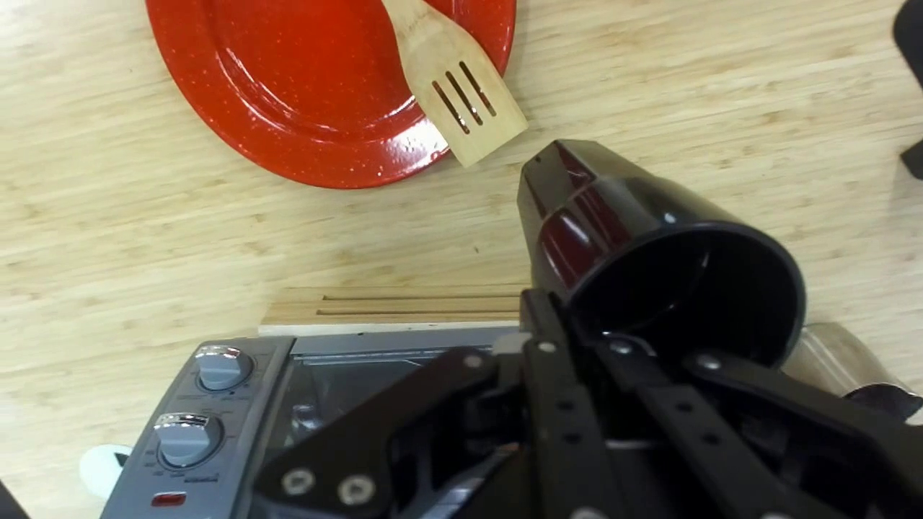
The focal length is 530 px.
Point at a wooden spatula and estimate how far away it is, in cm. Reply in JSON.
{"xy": [466, 101], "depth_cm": 39.4}
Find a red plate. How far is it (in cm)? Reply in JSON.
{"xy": [283, 65], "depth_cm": 40.4}
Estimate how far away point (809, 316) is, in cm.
50.8
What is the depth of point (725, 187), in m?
0.45
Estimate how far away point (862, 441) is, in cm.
9.6
